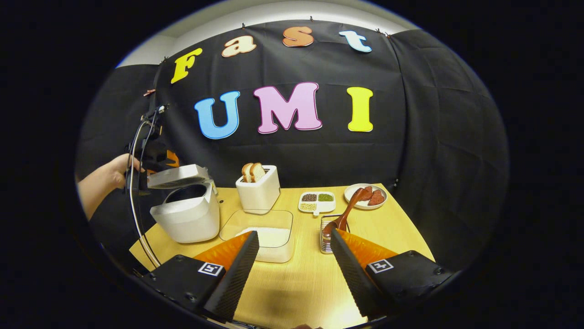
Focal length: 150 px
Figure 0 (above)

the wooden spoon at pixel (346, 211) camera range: 36.5cm
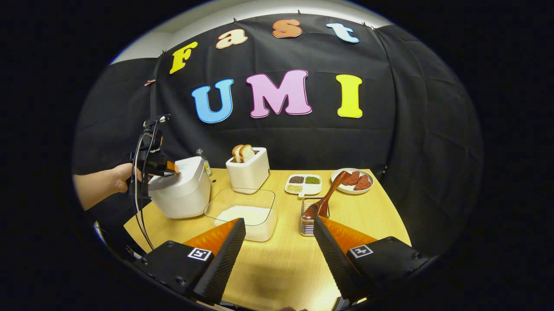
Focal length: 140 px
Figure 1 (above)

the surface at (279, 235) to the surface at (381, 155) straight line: 89.6cm
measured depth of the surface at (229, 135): 82.6cm
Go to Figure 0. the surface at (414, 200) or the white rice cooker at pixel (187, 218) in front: the white rice cooker at pixel (187, 218)
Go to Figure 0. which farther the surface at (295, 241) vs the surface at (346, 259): the surface at (295, 241)
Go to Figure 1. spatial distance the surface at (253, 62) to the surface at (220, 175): 79.4cm
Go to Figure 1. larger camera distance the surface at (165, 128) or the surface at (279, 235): the surface at (165, 128)
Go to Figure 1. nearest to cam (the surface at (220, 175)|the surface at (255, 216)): the surface at (255, 216)
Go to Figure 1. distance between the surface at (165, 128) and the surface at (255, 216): 99.4cm
